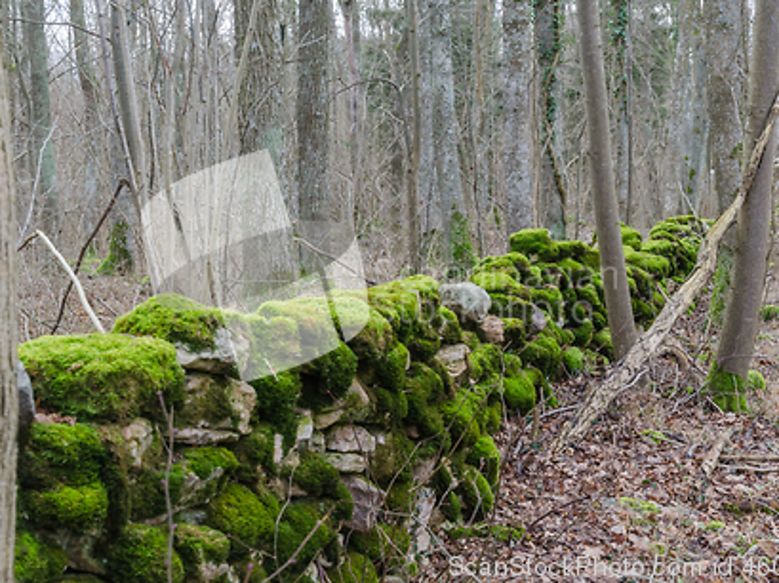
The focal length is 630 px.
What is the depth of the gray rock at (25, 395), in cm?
176.1
